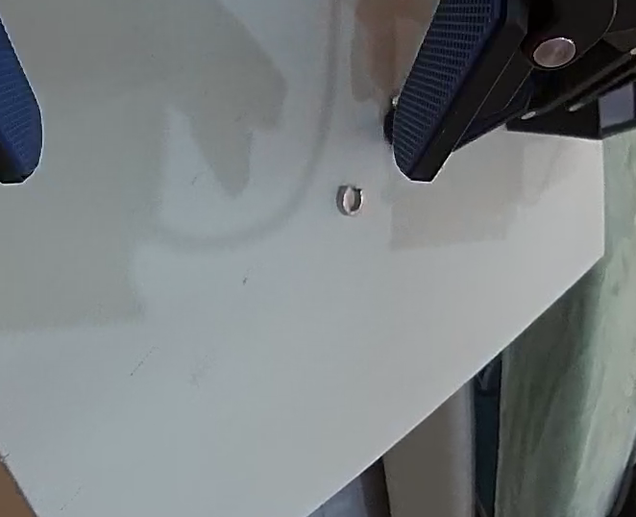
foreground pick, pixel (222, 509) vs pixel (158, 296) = pixel (158, 296)
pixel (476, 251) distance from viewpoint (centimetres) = 31.6
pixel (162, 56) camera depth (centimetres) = 17.7
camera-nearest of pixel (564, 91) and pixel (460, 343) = pixel (564, 91)
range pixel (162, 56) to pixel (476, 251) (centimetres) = 20.2
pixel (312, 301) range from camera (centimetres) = 23.9
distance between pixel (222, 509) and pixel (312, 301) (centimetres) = 9.3
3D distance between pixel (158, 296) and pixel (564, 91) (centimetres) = 18.8
